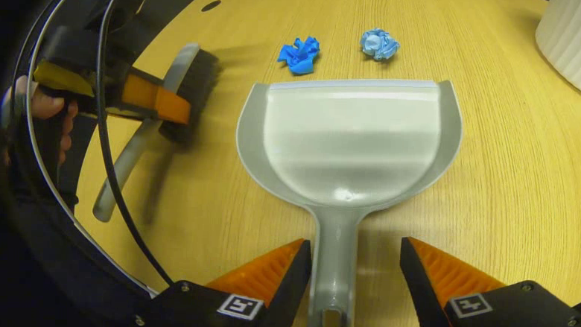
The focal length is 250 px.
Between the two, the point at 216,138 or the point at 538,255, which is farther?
the point at 216,138

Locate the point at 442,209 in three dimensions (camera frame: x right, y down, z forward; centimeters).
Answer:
(12.0, 4.4, 16.6)

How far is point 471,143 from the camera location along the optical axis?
0.175 meters

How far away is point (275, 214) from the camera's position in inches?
8.18

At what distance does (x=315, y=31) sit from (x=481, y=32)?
22.9 centimetres

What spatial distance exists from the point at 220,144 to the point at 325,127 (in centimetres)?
11.4

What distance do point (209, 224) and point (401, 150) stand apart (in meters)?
0.194

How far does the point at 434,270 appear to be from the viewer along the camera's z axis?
93mm

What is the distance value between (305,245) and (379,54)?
0.722ft

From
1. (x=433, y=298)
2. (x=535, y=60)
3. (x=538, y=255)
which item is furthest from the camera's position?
(x=535, y=60)

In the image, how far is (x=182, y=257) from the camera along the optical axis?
0.729ft

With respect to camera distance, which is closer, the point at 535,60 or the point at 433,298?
the point at 433,298

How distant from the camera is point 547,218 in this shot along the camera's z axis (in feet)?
0.403

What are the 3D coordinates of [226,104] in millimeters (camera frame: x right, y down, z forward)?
(-77, -76, 272)

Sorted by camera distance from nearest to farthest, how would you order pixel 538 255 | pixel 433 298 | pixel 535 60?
1. pixel 433 298
2. pixel 538 255
3. pixel 535 60

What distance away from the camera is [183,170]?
257 mm

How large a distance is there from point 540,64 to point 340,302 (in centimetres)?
37.8

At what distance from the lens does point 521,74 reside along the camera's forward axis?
0.569 ft

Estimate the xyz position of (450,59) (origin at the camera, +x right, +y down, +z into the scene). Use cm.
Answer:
(17.3, -13.6, 21.0)

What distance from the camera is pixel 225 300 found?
0.078 metres

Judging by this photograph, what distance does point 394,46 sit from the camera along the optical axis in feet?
0.710

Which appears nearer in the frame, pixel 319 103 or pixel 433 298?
pixel 433 298
